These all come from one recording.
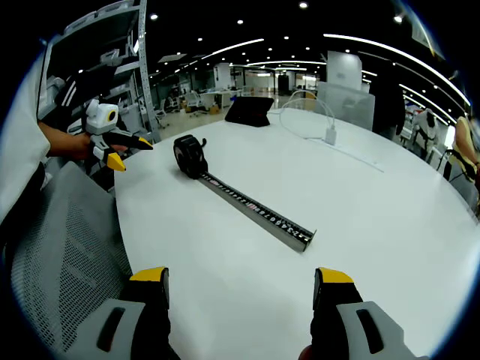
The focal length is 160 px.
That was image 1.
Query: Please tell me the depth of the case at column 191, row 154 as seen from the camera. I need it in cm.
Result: 30.4 cm
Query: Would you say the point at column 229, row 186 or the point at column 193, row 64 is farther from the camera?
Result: The point at column 193, row 64
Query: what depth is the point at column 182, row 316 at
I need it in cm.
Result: 12.1 cm
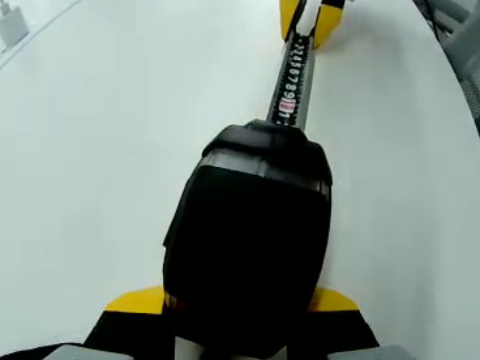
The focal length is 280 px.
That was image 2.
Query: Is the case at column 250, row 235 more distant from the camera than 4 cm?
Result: Yes
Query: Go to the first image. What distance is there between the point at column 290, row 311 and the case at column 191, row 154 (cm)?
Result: 30.9 cm
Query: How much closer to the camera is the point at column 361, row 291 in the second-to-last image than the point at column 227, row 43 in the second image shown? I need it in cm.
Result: 13.4 cm
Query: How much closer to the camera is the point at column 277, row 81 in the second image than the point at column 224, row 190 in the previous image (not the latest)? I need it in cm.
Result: 7.3 cm
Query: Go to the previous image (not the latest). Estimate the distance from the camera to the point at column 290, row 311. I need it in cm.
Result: 12.6 cm
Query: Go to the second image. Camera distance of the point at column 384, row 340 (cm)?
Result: 12.3 cm
